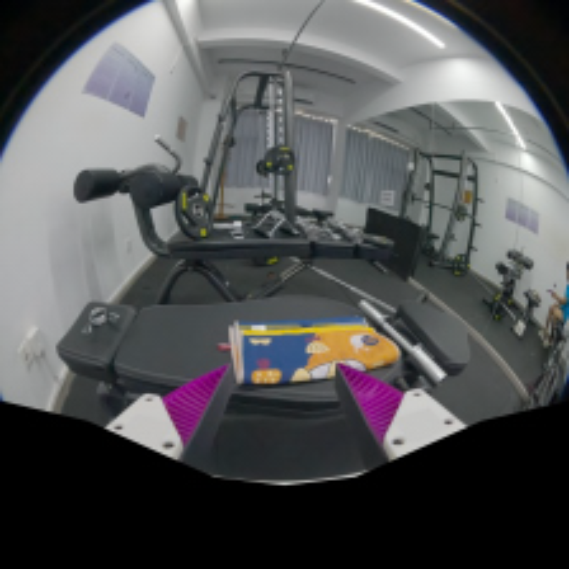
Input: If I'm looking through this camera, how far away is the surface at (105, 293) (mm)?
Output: 1149 millimeters.
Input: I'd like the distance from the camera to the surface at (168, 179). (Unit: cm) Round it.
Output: 68 centimeters.
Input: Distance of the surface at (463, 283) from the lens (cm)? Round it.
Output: 284 centimeters.
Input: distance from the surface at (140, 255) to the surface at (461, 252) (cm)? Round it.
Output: 557 centimeters.
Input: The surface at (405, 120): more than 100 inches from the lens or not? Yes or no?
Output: Yes.
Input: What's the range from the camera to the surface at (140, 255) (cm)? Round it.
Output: 178 centimeters.
